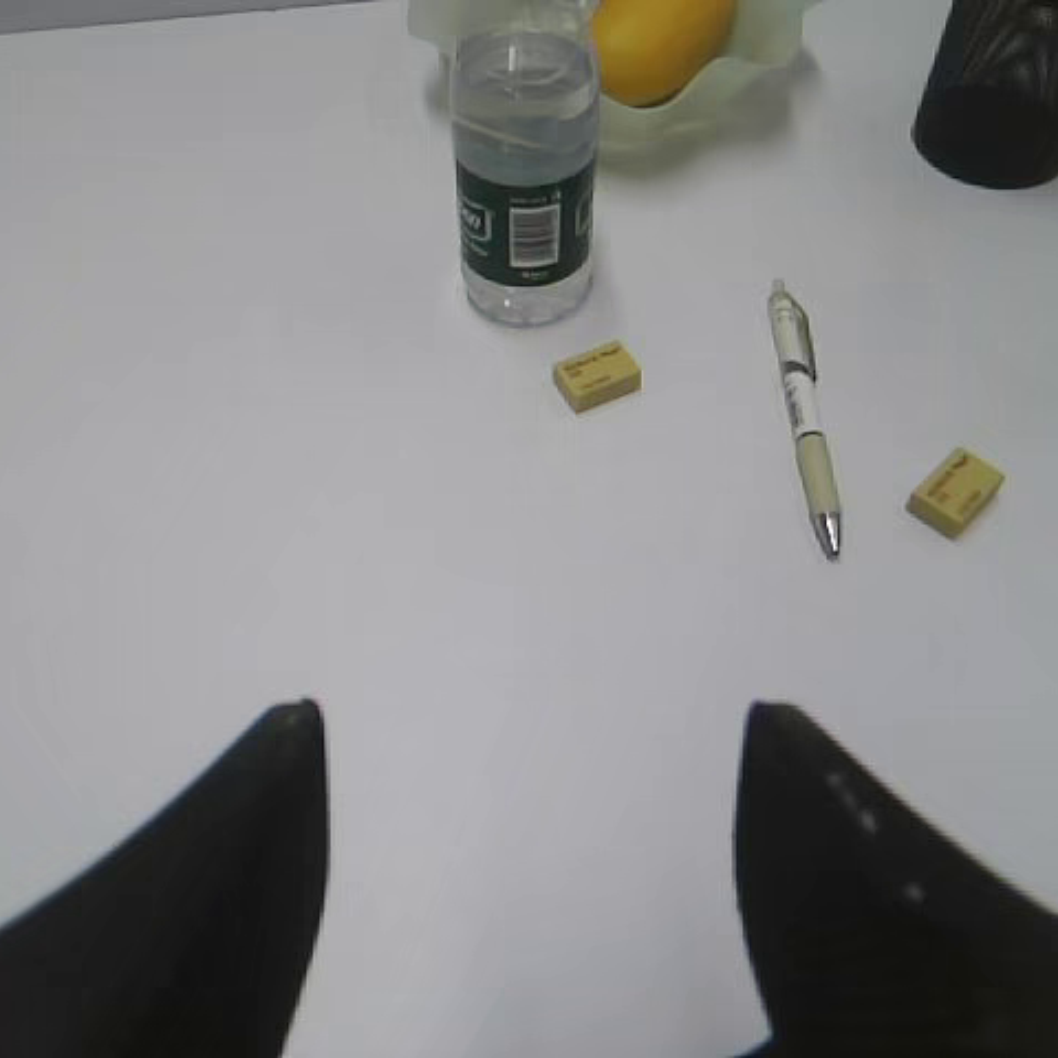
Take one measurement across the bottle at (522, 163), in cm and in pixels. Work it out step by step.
True size ≈ 5.4 cm
Opposite edges: (457, 163), (594, 163)
Size in the image = 594 − 457 = 137 px
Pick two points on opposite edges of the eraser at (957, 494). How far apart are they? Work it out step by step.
True size ≈ 2.2 cm
Opposite edges: (933, 473), (978, 512)
Size in the image = √((978 − 933)² + (512 − 473)²) = 60 px
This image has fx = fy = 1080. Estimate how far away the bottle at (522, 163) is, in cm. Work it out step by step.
Distance from the camera = focal length × true size ÷ size in the image = 1080 × 5.4 ÷ 137 = 42.6 cm
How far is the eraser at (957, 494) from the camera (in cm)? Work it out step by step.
Distance from the camera = focal length × true size ÷ size in the image = 1080 × 2.2 ÷ 60 = 39.6 cm
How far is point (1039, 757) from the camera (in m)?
0.357
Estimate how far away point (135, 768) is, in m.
0.361
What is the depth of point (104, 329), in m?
0.491
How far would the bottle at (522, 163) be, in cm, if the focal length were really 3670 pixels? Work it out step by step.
Distance from the camera = focal length × true size ÷ size in the image = 3670 × 5.4 ÷ 137 = 144.7 cm
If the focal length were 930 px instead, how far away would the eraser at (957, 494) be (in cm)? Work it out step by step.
Distance from the camera = focal length × true size ÷ size in the image = 930 × 2.2 ÷ 60 = 34.1 cm
